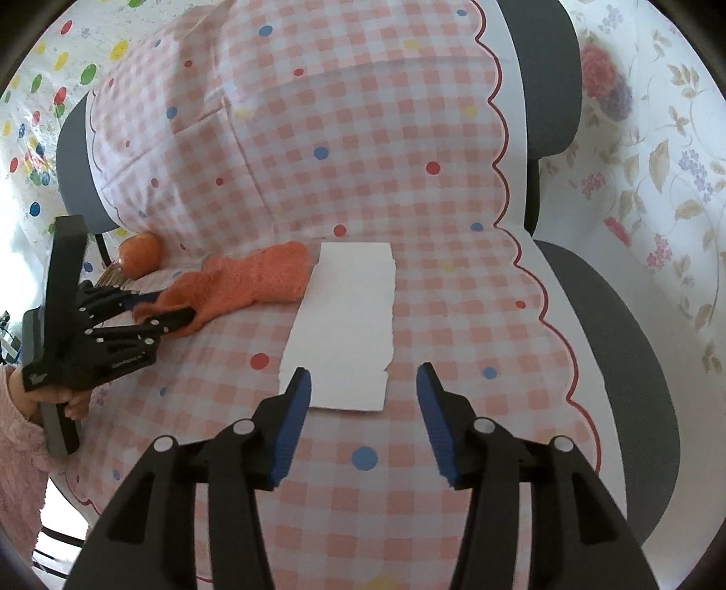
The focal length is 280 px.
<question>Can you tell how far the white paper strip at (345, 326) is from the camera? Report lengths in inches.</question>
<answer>8.4 inches.</answer>
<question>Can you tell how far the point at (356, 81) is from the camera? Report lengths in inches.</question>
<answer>7.9 inches.</answer>
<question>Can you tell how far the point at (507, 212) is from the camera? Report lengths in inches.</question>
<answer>10.7 inches.</answer>
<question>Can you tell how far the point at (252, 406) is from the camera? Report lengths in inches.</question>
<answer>6.7 inches.</answer>
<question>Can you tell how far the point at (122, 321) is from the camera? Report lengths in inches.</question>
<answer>10.2 inches.</answer>
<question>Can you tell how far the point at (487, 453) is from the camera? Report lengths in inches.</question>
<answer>2.5 inches.</answer>
